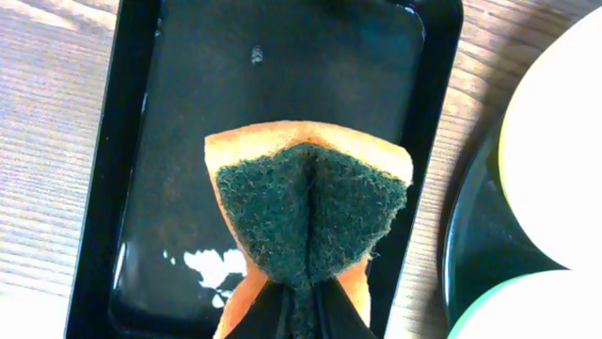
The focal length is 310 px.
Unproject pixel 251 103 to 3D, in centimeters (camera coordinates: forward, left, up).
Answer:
(20.4, 3.5, 4.5)

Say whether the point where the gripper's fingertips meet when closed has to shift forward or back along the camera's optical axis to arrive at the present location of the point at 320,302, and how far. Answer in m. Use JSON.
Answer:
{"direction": "back", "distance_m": 0.026}

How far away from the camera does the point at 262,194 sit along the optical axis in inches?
2.85

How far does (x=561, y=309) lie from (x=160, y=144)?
1.041 ft

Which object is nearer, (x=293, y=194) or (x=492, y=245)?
(x=293, y=194)

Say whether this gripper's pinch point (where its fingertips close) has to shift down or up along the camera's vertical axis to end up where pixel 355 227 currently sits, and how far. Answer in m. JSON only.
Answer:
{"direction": "up", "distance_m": 0.019}

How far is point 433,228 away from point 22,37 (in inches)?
12.07

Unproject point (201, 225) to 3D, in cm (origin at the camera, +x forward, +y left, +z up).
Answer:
(20.8, 7.0, -3.8)

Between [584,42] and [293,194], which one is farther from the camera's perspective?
[584,42]

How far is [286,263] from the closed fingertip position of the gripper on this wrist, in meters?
0.022

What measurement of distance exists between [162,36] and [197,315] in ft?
0.620

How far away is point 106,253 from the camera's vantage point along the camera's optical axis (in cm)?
19.1

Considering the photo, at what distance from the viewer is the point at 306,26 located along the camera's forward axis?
8.02 inches

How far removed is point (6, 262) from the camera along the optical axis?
20.0cm

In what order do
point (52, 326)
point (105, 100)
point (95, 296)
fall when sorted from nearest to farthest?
point (105, 100) < point (95, 296) < point (52, 326)

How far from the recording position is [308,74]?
207 millimetres

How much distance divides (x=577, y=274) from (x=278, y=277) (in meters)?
0.263

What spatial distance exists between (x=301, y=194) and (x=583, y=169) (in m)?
0.259

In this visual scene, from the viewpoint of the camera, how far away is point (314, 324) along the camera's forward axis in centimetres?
7.9

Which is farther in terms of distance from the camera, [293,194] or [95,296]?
[95,296]

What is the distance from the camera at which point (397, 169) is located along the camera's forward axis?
0.077m

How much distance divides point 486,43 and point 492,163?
3.51 inches

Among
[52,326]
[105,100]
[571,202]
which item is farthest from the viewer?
[571,202]

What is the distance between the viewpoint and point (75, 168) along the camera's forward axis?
199mm

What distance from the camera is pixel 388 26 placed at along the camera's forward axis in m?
0.210

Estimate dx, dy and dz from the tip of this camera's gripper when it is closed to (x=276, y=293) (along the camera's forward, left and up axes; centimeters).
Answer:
(-2.4, 0.6, 0.5)

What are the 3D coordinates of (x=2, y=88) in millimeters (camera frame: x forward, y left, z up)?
(190, 189, 51)
